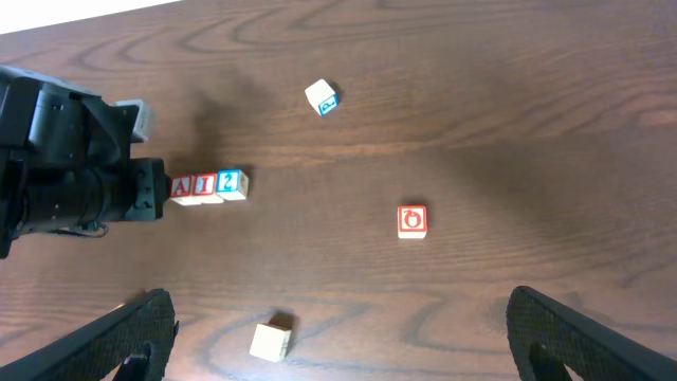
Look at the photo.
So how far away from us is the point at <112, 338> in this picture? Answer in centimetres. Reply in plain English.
In this image, the depth of the point at <112, 338> is roughly 7.4 centimetres.
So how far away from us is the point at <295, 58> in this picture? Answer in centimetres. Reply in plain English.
In this image, the depth of the point at <295, 58> is roughly 51.6 centimetres.
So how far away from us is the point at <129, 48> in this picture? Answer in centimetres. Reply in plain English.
In this image, the depth of the point at <129, 48> is roughly 57.9 centimetres.
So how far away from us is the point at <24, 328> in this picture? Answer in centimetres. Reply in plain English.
In this image, the depth of the point at <24, 328> is roughly 43.6 centimetres.
